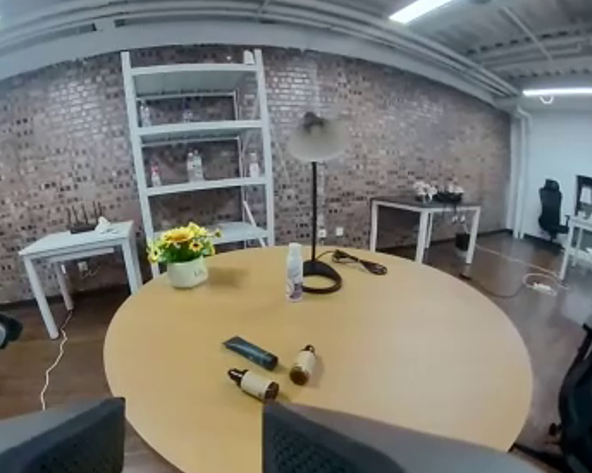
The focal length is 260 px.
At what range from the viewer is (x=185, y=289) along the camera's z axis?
0.689 m

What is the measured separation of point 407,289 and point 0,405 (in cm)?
209.9

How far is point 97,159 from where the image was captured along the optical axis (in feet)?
6.209

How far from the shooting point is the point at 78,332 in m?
1.461

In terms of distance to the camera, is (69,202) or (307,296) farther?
(69,202)

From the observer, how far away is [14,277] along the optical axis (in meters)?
1.575

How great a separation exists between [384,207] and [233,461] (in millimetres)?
3550

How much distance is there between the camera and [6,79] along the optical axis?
1284 millimetres

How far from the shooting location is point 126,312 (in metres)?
0.540

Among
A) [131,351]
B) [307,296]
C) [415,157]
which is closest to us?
[131,351]

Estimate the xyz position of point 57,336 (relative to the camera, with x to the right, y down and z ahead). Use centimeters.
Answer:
(-183.7, 78.3, 135.9)

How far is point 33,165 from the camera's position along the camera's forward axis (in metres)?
1.580

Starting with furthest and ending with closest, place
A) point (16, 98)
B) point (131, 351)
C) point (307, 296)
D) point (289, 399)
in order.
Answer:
point (16, 98)
point (307, 296)
point (131, 351)
point (289, 399)

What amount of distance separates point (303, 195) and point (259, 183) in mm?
991

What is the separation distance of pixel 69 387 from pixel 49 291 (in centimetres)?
153.6

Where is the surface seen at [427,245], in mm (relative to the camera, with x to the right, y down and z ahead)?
(1894, 89, 3843)

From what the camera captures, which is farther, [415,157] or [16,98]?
[415,157]

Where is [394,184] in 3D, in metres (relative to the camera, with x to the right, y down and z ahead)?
(1.298, -0.669, 3.543)

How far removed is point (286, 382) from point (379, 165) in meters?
3.355

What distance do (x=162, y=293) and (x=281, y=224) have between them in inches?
88.53

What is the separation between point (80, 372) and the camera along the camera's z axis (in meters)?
1.087

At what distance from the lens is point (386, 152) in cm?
339.4
